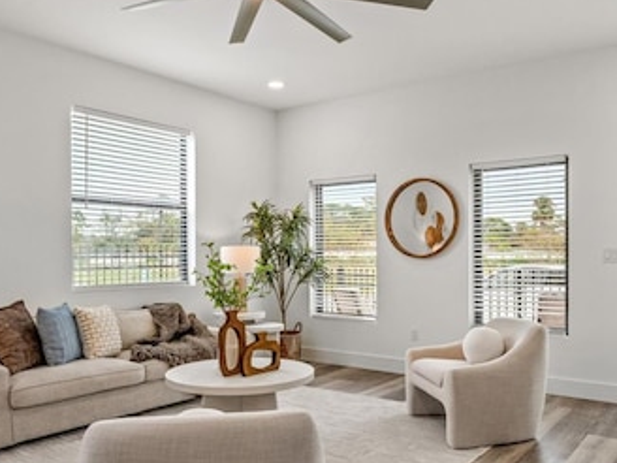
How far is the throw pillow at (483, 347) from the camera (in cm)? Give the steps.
Edge pixels: (461, 345), (505, 345)
True span ~ 30.3 cm
Apparent span = 505 - 461 = 44 px
Focal length ~ 570 px
Distance from the camera = focal length * true span / apparent span = 570 * 30.3 / 44 = 392.5 cm
